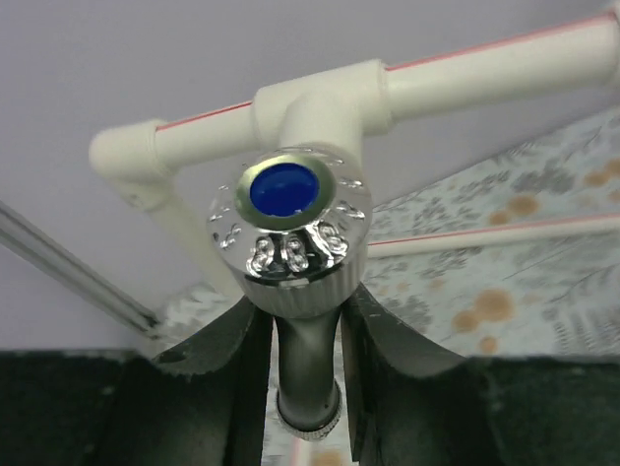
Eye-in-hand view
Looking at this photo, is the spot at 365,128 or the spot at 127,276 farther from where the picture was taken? The spot at 127,276 is the farther one.
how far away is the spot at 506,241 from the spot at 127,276 Somewhere around 58.1 centimetres.
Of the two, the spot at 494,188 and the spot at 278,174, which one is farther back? The spot at 494,188, by depth.
